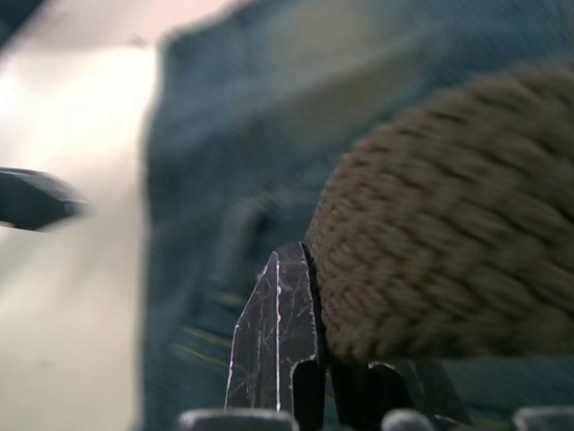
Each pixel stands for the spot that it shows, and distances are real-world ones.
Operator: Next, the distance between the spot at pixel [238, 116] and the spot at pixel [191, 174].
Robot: ~49mm
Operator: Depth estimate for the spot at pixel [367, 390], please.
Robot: ~61mm
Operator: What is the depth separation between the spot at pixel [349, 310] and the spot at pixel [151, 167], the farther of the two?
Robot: ~201mm
